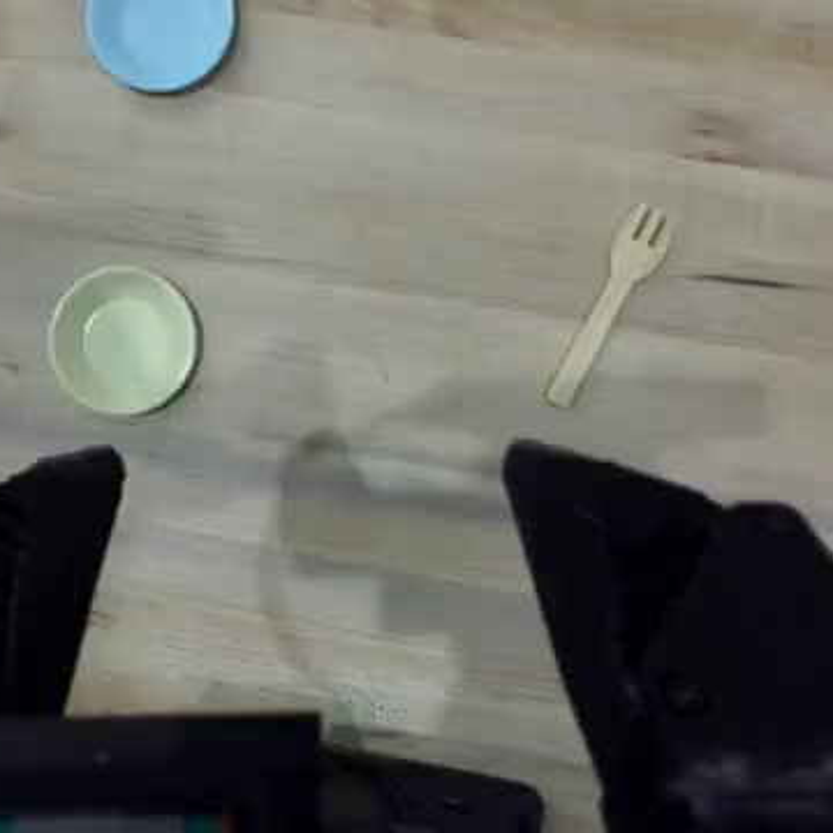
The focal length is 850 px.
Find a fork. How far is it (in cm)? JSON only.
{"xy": [609, 301], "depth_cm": 43.4}
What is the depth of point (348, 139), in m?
0.449
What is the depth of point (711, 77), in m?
0.435
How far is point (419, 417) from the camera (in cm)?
44.5
